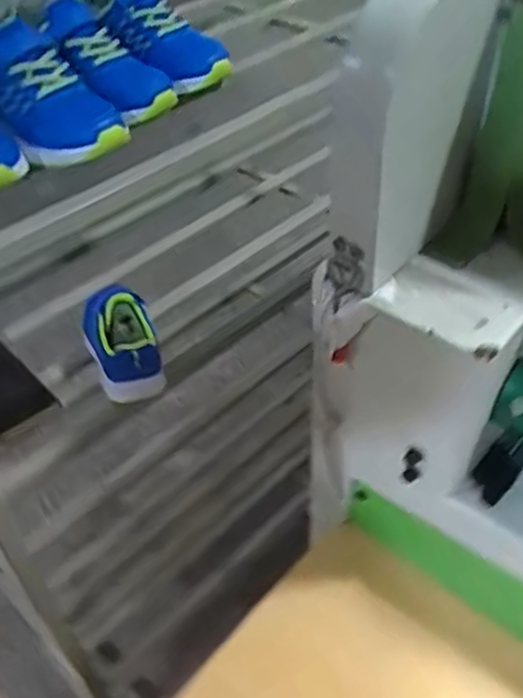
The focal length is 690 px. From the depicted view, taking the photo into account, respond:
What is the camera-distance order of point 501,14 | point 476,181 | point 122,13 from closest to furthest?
1. point 501,14
2. point 476,181
3. point 122,13

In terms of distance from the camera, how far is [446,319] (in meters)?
0.493

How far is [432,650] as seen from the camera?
1.894 ft

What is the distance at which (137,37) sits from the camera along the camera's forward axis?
0.680m

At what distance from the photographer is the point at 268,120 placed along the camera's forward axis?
69.5 cm

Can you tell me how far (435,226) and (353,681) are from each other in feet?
1.261

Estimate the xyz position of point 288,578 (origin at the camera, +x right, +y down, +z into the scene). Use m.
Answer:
(0.026, 0.221, 0.653)

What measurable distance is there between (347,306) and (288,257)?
711 mm

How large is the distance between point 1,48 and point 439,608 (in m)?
0.625

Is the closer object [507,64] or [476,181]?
[507,64]

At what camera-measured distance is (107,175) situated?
60.4 centimetres

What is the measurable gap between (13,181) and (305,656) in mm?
458

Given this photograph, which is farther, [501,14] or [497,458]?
[497,458]

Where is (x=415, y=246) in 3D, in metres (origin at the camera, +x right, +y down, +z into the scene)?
(0.121, -0.080, 0.540)

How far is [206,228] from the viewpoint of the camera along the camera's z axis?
0.970 meters

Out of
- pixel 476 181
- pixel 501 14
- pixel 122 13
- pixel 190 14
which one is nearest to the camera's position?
pixel 501 14

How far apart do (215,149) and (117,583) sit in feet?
2.984

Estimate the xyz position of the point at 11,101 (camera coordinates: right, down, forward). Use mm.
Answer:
(-218, -216, 623)

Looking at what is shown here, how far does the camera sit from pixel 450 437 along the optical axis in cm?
55.3

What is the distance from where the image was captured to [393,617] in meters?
0.581

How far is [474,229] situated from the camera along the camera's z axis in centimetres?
56.2

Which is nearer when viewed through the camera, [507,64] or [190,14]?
[507,64]
